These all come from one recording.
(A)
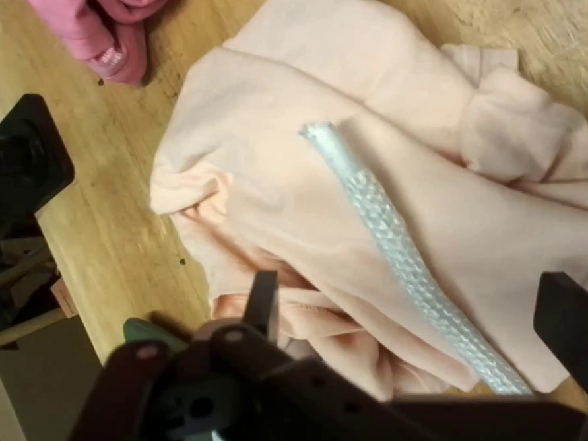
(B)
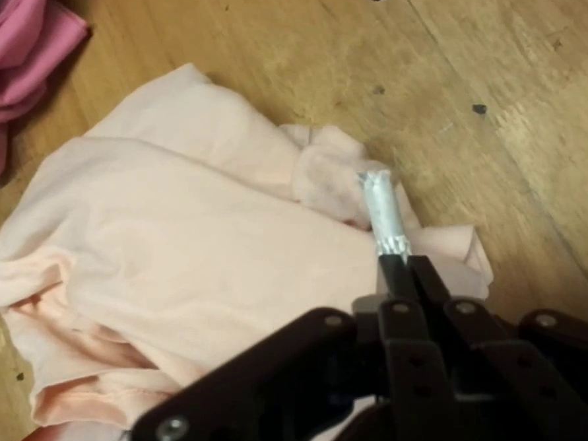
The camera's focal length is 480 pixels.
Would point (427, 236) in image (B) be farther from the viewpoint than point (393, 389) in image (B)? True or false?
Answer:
true
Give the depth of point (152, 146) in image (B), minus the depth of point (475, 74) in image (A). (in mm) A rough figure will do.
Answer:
39 mm
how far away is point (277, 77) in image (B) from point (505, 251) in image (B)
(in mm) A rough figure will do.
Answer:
~142 mm
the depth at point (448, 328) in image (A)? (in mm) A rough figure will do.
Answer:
~198 mm
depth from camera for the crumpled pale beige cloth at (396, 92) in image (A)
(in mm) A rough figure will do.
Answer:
~190 mm
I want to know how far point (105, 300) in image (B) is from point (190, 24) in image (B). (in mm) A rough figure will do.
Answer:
~158 mm
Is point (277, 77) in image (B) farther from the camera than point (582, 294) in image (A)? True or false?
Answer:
true
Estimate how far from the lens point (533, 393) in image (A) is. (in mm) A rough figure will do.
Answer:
~203 mm
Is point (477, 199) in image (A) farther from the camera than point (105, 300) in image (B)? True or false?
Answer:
false
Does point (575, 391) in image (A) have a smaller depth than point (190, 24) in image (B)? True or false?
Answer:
true
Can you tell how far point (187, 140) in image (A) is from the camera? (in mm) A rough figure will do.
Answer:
~257 mm
